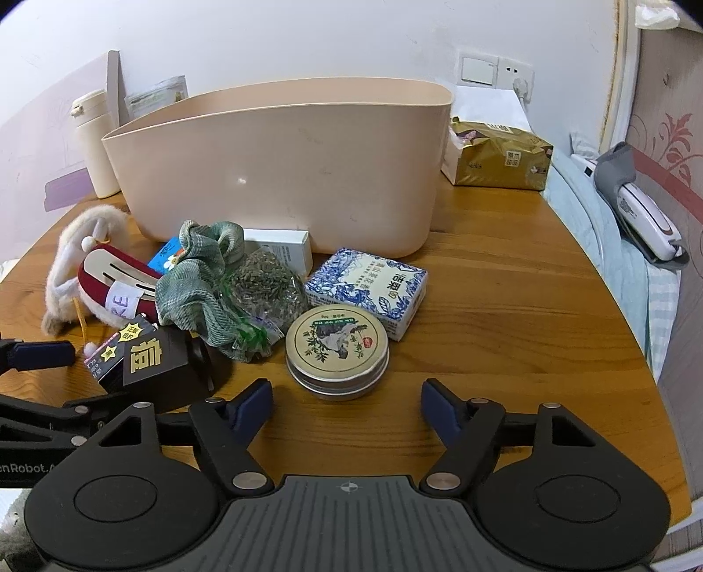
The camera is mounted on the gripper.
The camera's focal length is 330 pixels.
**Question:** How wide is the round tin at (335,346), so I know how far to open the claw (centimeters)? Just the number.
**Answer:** 5.0

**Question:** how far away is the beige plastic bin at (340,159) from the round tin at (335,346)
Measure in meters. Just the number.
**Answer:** 0.106

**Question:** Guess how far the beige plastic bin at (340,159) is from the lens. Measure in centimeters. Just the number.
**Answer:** 17.7

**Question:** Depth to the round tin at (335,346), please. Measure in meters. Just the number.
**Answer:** 0.162

